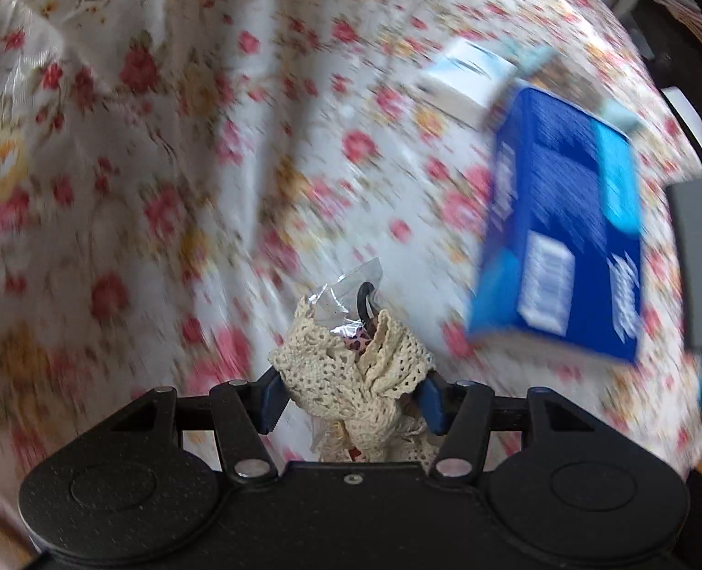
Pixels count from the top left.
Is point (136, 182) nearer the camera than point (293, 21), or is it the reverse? Point (136, 182)
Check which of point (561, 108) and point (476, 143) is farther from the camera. Point (476, 143)
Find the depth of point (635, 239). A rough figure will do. About 14 cm
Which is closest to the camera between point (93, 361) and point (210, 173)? Point (93, 361)
